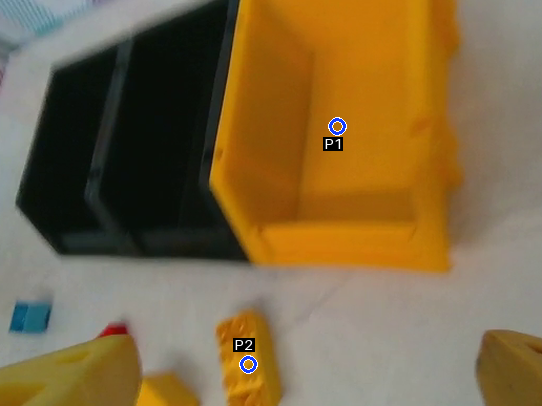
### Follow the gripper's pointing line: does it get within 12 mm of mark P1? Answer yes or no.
No.

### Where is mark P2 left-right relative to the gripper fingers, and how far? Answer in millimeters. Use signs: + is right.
-35

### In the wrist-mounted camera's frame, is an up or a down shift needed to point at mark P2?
down

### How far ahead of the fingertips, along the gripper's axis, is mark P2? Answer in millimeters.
118

